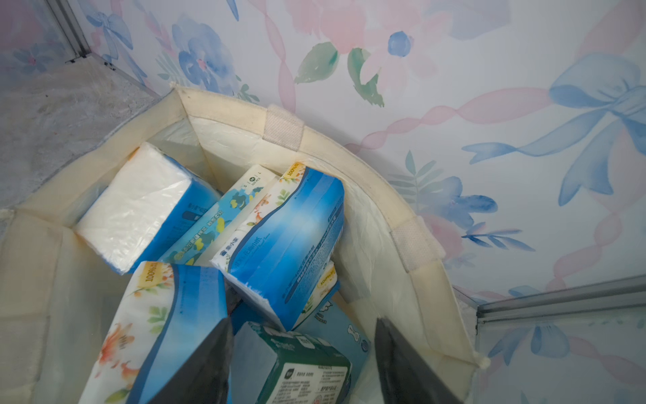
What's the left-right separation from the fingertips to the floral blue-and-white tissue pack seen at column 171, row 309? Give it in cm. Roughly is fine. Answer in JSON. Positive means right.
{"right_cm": -9}
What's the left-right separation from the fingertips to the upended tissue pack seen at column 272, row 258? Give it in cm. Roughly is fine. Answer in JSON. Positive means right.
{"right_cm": -3}
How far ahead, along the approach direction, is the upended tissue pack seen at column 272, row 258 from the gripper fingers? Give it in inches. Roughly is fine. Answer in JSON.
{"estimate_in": 3}
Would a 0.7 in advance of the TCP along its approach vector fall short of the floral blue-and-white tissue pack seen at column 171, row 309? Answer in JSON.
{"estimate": true}
